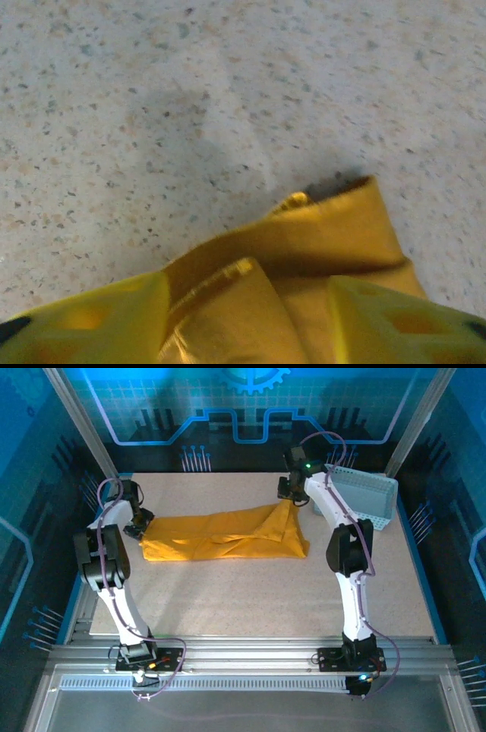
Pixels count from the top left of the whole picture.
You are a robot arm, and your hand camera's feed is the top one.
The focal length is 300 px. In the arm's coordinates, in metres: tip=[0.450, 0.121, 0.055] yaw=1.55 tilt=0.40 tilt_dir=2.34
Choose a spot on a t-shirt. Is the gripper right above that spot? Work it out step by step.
T-shirt: pixel (304, 236)
Spot straight below the gripper: (224, 245)
Offset right in the picture ≈ 0.031 m
Offset up in the picture ≈ 0.006 m
Picture right, in the arm's axes = (cos(yaw), sin(yaw)) = (cos(1.55), sin(1.55)) = (0.021, 1.000)
Picture up, in the arm's axes = (-sin(yaw), cos(yaw)) = (-1.000, 0.021)
Move = offset right × picture right + offset up × picture up = 0.031 × (0.021, 1.000) + 0.006 × (-1.000, 0.021) = (-0.005, 0.031) m
New position = tip + move = (0.450, 0.121) + (-0.005, 0.031) = (0.445, 0.152) m
Length of the move = √((-0.005)² + 0.031²) = 0.031 m
Lined up (within 0.02 m)? 0.031 ≥ 0.02, so no
